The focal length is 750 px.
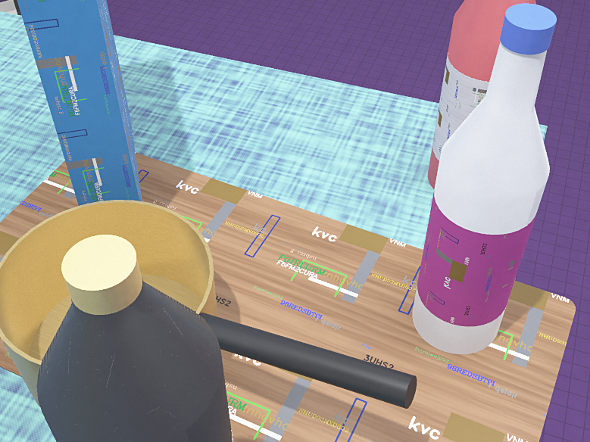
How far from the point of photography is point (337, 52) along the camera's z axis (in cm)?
222.5

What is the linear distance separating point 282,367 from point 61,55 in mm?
293

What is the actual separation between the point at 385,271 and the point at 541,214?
116.3cm

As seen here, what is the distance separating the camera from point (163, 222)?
2.097ft

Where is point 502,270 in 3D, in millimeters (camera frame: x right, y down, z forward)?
(156, 37, 564)

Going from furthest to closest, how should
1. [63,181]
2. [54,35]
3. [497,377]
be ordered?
[63,181], [497,377], [54,35]

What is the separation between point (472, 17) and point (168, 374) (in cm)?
44.4

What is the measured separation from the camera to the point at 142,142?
0.838m

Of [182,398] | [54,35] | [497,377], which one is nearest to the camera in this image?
[182,398]

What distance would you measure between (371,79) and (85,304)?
1.903 m

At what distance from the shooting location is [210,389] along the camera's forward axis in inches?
13.73

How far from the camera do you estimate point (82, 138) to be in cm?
63.8

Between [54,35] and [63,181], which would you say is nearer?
[54,35]

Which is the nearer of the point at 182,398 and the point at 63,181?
the point at 182,398

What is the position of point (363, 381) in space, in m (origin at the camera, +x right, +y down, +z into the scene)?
(0.045, 0.104, 0.486)

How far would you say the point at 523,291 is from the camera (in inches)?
27.04

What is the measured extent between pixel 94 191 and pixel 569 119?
162.5 cm

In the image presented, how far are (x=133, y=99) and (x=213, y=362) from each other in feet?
1.960

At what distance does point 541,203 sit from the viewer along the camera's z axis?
5.837 ft

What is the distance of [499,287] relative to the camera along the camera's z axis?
580mm

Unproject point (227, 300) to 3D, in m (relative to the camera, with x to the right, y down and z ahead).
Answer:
(-0.061, 0.072, 0.681)

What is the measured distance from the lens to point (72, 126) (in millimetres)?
627
